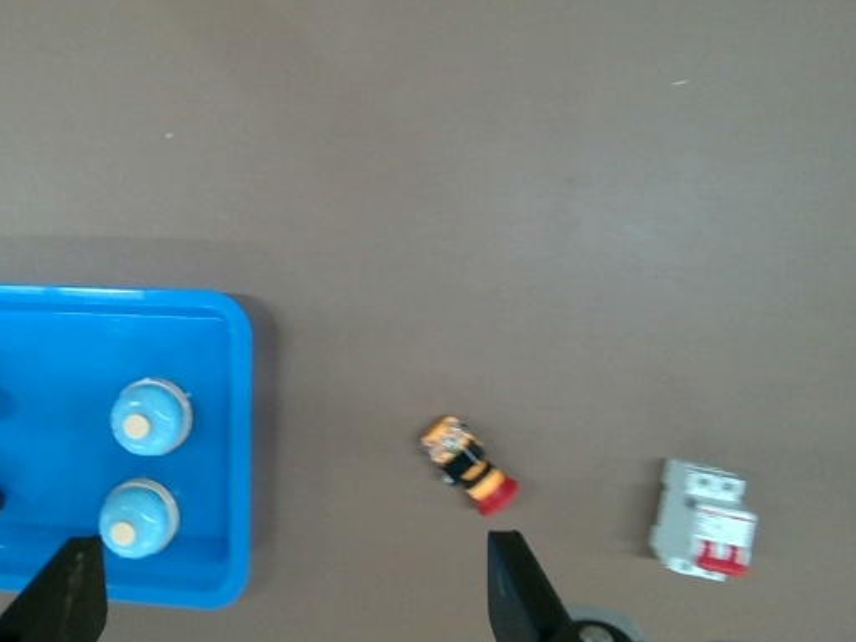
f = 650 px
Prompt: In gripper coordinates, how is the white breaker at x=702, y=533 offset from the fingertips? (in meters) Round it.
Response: right by 0.26, down by 0.13, forward by 0.27

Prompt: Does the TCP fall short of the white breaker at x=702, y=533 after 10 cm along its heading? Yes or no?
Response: Yes

